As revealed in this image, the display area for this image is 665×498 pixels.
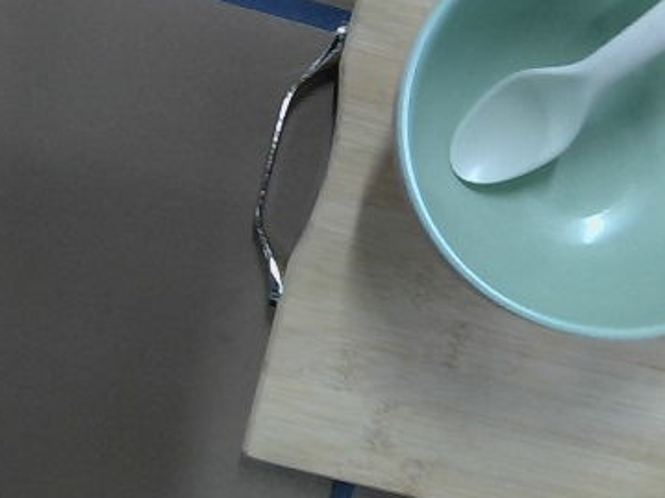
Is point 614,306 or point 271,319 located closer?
point 614,306

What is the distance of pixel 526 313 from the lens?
0.27 metres

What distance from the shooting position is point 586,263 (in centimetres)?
30.9

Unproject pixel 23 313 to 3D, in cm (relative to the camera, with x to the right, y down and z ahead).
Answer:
(-12.3, 2.6, 34.5)

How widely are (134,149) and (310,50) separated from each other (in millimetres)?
81

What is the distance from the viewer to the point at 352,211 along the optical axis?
33.7 centimetres

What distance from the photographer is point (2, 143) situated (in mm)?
343

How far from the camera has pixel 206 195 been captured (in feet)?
1.13

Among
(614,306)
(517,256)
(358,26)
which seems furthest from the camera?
(358,26)

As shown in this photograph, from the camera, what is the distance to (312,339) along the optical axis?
1.111 feet

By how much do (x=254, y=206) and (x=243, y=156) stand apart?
2.1cm

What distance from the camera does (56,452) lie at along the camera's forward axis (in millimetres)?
346

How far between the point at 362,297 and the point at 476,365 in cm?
5.3

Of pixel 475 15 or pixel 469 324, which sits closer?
pixel 475 15

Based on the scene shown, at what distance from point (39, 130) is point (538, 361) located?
219mm

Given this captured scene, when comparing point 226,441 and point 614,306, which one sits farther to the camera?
point 226,441

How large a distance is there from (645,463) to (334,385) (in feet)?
0.42

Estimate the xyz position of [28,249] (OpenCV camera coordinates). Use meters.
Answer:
(-0.121, 0.000, 0.345)

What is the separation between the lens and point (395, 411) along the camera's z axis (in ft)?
1.12

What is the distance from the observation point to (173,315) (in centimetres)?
34.6

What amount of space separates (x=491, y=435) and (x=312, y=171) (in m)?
0.13

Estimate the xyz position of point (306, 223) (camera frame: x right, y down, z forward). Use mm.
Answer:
(-10, -10, 339)

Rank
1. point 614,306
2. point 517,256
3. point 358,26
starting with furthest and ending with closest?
point 358,26 > point 517,256 > point 614,306
